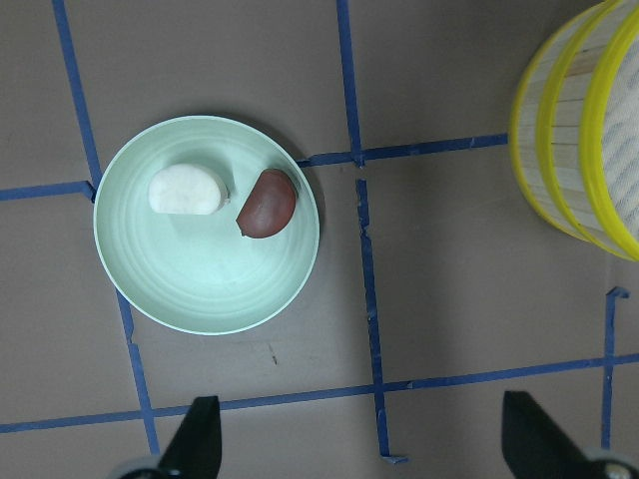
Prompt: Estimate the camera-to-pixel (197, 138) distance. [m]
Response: Around 0.410 metres

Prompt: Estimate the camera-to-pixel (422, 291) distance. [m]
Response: Around 0.459 metres

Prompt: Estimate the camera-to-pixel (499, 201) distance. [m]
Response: Around 0.441 metres

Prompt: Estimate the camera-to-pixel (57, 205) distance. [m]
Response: Around 0.432 metres

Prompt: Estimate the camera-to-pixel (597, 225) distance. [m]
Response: Around 0.346 metres

